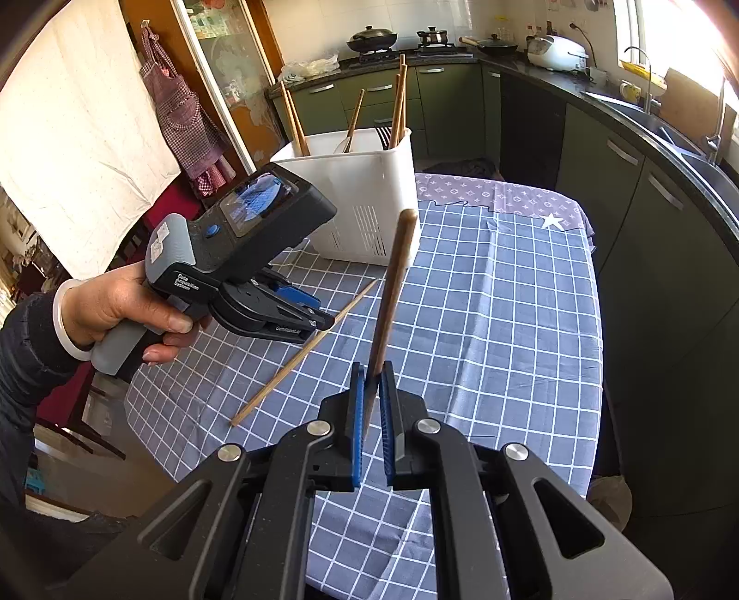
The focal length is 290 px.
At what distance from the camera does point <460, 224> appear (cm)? 36.9
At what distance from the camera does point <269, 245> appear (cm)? 16.3
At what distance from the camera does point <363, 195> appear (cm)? 26.3
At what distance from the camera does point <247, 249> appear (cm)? 15.6
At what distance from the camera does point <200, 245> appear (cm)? 16.1
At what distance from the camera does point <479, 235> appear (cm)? 34.8
